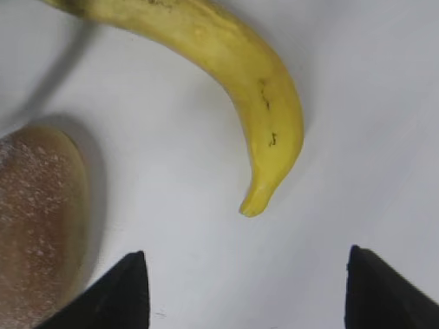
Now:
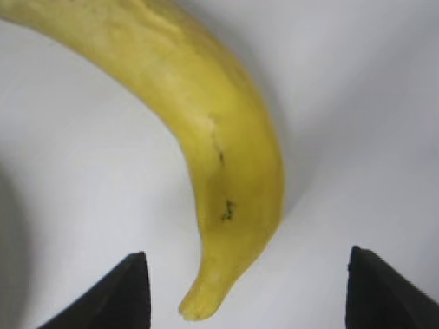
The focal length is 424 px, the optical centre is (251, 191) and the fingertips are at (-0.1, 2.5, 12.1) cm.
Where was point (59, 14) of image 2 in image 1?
[159, 21]
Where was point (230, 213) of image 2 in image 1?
[274, 140]
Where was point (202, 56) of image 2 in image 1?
[252, 43]
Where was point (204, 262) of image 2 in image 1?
[255, 176]
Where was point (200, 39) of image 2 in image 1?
[250, 33]
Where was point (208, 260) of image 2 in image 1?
[259, 174]
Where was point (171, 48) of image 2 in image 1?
[233, 39]
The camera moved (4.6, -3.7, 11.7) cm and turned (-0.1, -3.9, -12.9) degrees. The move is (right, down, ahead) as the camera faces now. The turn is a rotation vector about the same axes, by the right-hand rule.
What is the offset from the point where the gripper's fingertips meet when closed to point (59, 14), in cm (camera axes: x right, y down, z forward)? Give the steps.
Match in image 1: (159, 21)
Lens distortion: small
With the camera's turn undone = (159, 21) rotated by (0.1, 3.9, 12.9) degrees = (228, 9)
Shift in x = 228 - 59 = 169 px
Pixels from centre = 228 - 251 = -23 px
Depth = (focal length * move right - pixels from centre * move ahead) / shift = (424 * 4.6 - (-23) * 11.7) / 169 = (1950.4 - (-269.1)) / 169 = 2219.5 / 169 = 13.1 cm
Right of the camera = (x - centre x) * depth / focal length = (59 - 251) * 13.1 / 424 = -5.9 cm
Down from the camera = (y - centre y) * depth / focal length = (14 - 191) * 13.1 / 424 = -5.5 cm
Offset = (right, down, depth) - fingertips = (-5.9, -5.5, 13.1) - (-0.1, 2.5, 12.1) = (-5.8, -8.0, 1.0) cm
Between the fingers? no
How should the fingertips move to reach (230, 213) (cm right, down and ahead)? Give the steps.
Match in image 1: (274, 140)
Lens distortion: small
With the camera's turn undone = (274, 140) rotated by (0.1, 3.9, 12.9) degrees = (314, 149)
Shift in x = 314 - 230 = 84 px
Pixels from centre = 314 - 251 = 63 px
Depth = (focal length * move right - pixels from centre * move ahead) / shift = (424 * 4.6 - 63 * 11.7) / 84 = (1950.4 - 737.1) / 84 = 1213.3 / 84 = 14.4 cm
Right of the camera = (x - centre x) * depth / focal length = (230 - 251) * 14.4 / 424 = -0.7 cm
Down from the camera = (y - centre y) * depth / focal length = (213 - 191) * 14.4 / 424 = 0.7 cm
Offset = (right, down, depth) - fingertips = (-0.7, 0.7, 14.4) - (-0.1, 2.5, 12.1) = (-0.6, -1.8, 2.3) cm
Between the fingers? no
